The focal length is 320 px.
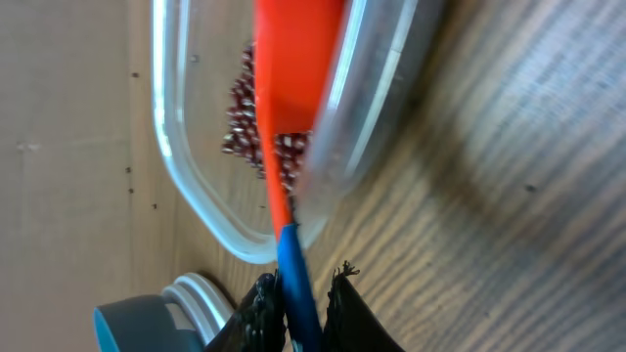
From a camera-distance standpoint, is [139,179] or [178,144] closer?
[178,144]

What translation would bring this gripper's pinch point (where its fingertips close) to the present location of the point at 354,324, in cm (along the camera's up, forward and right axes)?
(0.4, -3.0, 0.9)

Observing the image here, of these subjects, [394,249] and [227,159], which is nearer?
[394,249]

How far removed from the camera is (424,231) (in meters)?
0.156

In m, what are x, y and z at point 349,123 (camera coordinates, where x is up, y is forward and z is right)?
(0.014, 0.088, 0.011)

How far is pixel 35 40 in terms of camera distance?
336mm

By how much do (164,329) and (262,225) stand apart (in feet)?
0.467

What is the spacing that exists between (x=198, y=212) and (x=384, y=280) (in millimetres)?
108

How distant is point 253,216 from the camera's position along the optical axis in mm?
260

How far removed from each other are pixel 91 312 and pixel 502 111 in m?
0.786

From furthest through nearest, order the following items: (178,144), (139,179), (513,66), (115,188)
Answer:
(115,188) > (139,179) > (178,144) > (513,66)

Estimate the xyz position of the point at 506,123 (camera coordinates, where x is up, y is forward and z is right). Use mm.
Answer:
(20, 123, 76)

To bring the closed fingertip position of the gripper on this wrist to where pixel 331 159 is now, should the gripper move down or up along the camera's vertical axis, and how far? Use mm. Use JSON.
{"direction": "up", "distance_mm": 39}

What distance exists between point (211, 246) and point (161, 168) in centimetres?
12.6

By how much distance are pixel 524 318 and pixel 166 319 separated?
0.292 m

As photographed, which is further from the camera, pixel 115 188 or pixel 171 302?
pixel 115 188

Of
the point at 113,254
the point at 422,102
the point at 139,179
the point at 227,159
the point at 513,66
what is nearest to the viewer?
the point at 513,66

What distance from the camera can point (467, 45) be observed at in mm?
127

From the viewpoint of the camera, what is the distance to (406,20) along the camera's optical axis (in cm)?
7.5

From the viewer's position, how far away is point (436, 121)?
5.57 inches

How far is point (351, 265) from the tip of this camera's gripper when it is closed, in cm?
10.6

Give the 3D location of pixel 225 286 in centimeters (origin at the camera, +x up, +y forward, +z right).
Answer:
(-11.4, 32.3, -8.6)

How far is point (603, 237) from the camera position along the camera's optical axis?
0.358 feet

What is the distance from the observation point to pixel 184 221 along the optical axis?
36.6cm

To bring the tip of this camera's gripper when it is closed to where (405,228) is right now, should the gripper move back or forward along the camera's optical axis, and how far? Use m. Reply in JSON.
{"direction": "forward", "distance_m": 0.069}

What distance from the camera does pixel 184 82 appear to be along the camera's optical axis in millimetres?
162
